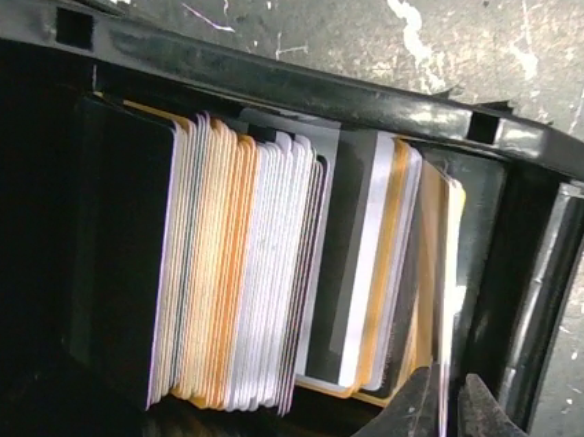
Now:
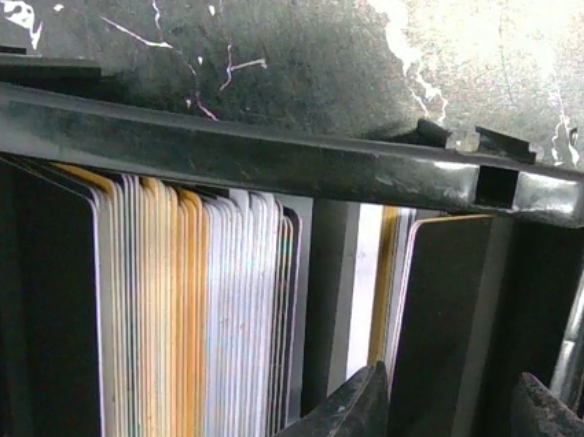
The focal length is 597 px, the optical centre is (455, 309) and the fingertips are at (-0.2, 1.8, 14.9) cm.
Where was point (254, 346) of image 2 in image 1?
[280, 282]
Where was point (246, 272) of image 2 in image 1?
[282, 209]
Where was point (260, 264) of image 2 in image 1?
[294, 202]
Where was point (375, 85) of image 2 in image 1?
[393, 74]
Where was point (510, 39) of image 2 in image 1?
[502, 45]
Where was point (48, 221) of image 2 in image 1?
[133, 150]
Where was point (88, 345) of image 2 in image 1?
[151, 268]
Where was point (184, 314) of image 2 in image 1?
[230, 244]
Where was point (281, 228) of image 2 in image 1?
[312, 171]
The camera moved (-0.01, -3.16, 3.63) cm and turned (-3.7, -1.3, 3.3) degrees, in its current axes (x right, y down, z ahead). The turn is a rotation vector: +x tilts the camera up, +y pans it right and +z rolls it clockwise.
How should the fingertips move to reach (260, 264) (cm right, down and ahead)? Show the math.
Same point in image 1: (294, 202)
Lens distortion: small
With the camera's turn undone = (294, 202) rotated by (3.7, 1.3, -3.3) degrees = (299, 172)
Shift in y = 172 - 264 = -92 px
Pixels from centre = 172 - 309 = -137 px
Depth = (focal length * move down - pixels from centre * move ahead) / shift = (597 * (-3.16) - (-137) * 3.63) / (-92) = (-1886.52 - (-497.31)) / (-92) = -1389.21 / (-92) = 15.1 cm
Right of the camera = (x - centre x) * depth / focal length = (260 - 455) * 15.1 / 597 = -4.9 cm
Down from the camera = (y - centre y) * depth / focal length = (264 - 309) * 15.1 / 597 = -1.1 cm
From the fingertips = (right, down, depth) - fingertips = (-4.9, -1.1, 15.1) - (-0.2, 1.8, 14.9) = (-4.7, -2.9, 0.2) cm
If I closed now, would that point be between the fingertips? no
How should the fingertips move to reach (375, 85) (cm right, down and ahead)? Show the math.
Same point in image 1: (393, 74)
Lens distortion: small
With the camera's turn undone = (393, 74) rotated by (3.7, 1.3, -3.3) degrees = (390, 33)
Shift in y = 33 - 85 = -52 px
Pixels from centre = 33 - 309 = -276 px
Depth = (focal length * move down - pixels from centre * move ahead) / shift = (597 * (-3.16) - (-276) * 3.63) / (-52) = (-1886.52 - (-1001.88)) / (-52) = -884.64 / (-52) = 17.0 cm
Right of the camera = (x - centre x) * depth / focal length = (375 - 455) * 17.0 / 597 = -2.3 cm
Down from the camera = (y - centre y) * depth / focal length = (85 - 309) * 17.0 / 597 = -6.4 cm
From the fingertips = (right, down, depth) - fingertips = (-2.3, -6.4, 17.0) - (-0.2, 1.8, 14.9) = (-2.1, -8.2, 2.1) cm
If I closed now, would that point be between the fingertips? no
